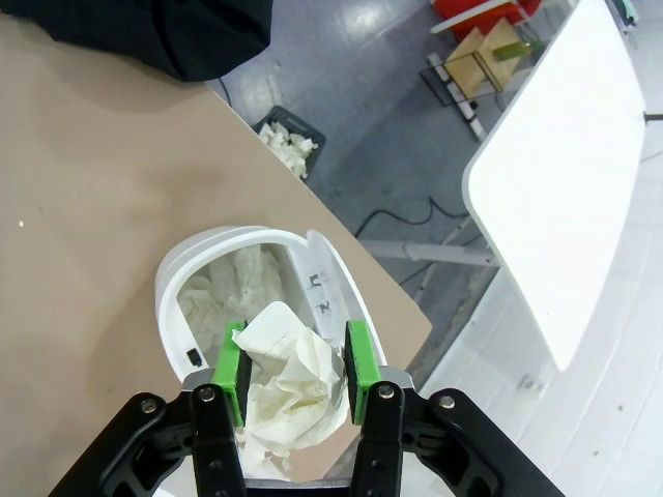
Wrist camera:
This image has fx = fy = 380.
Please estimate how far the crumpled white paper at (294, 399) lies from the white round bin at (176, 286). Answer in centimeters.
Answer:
Approximately 12.8 cm.
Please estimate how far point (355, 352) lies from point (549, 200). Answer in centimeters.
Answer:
Approximately 68.5 cm.
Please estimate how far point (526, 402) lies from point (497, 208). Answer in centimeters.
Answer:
Approximately 108.3 cm.
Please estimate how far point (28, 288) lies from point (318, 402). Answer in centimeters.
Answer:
Approximately 32.2 cm.
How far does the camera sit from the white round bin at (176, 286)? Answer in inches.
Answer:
It's about 9.0 in away.
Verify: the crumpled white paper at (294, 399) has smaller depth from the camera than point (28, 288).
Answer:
yes
